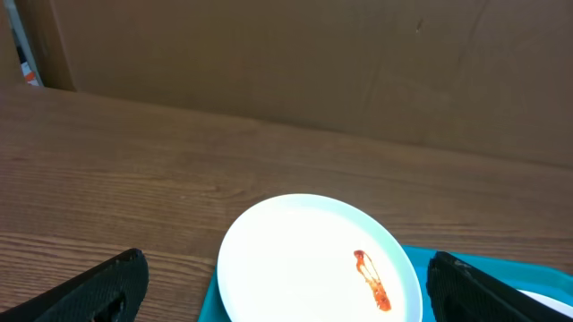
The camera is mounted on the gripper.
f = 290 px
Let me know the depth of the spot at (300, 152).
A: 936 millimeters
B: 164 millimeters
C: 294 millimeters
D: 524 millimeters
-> D
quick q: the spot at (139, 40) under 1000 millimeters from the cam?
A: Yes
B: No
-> A
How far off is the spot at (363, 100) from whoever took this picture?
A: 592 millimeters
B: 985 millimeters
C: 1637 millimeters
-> A
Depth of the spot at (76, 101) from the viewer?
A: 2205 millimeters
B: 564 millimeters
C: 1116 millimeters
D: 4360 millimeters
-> B
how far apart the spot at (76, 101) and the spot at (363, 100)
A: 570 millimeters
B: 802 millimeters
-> A
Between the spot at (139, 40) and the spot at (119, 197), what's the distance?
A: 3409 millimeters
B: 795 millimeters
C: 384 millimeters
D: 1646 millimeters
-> C
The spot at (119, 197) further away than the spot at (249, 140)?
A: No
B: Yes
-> A
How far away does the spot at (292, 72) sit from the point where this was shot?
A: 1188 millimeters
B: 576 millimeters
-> B
